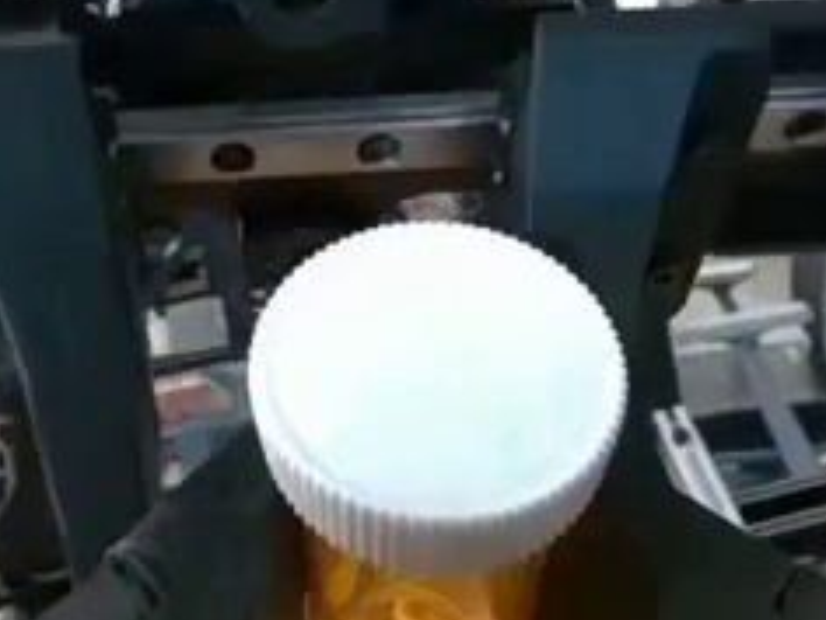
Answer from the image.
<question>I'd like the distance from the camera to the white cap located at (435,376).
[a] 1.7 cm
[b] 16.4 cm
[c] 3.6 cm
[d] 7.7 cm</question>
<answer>d</answer>
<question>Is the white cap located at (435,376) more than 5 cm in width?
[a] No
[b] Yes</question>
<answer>a</answer>
